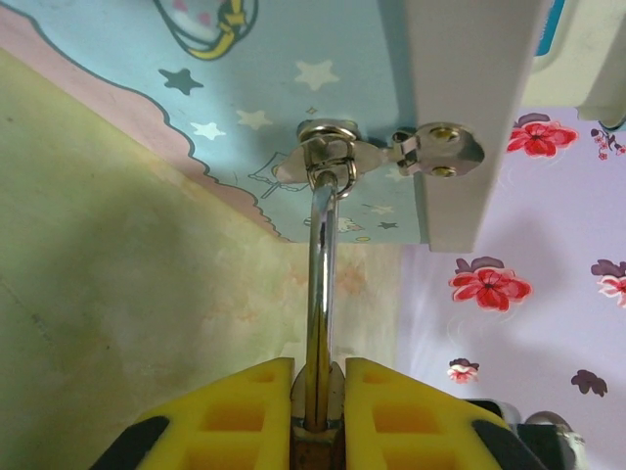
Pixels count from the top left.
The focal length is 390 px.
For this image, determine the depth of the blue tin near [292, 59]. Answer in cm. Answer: The blue tin near [292, 59] sits about 5.4 cm away.
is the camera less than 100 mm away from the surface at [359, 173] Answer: yes
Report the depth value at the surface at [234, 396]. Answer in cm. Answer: Somewhere near 7.2 cm.
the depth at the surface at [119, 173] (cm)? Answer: The depth is 7.9 cm.
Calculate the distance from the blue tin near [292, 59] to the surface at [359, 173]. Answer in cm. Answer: Around 3.0 cm, point to point.
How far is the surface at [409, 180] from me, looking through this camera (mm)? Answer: 85 mm, roughly.
